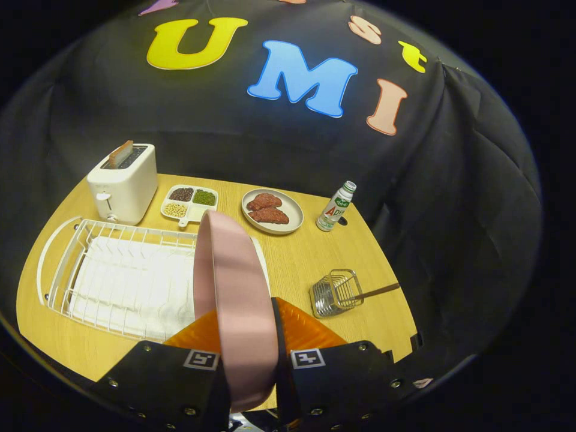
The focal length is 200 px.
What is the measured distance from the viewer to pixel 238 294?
0.267ft

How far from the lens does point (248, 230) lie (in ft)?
1.71

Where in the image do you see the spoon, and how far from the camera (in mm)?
(375, 292), 320 mm

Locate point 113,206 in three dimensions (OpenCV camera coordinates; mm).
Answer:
(-371, -31, 298)

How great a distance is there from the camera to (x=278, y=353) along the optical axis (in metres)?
0.07

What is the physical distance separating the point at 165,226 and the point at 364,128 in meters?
0.81

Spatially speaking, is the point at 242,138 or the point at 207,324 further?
the point at 242,138

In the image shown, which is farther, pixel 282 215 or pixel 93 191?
pixel 282 215

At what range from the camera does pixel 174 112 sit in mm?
478

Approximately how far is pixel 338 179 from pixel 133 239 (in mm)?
803

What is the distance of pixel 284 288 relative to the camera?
0.40 m

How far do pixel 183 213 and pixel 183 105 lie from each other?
41.3 centimetres

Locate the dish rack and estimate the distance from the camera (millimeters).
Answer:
(108, 282), 238 millimeters

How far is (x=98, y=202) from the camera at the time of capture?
0.28 metres

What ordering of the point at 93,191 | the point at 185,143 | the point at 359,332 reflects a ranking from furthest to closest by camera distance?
the point at 185,143 > the point at 359,332 > the point at 93,191

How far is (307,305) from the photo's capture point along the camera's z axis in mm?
383

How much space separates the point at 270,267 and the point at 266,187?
1.315 ft

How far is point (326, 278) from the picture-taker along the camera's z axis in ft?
1.26

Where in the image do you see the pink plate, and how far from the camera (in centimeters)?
(234, 300), 7.8 centimeters

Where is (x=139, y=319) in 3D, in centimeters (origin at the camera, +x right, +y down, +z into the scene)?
(-24.5, 20.4, 21.7)

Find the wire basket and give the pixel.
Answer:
[333,294]
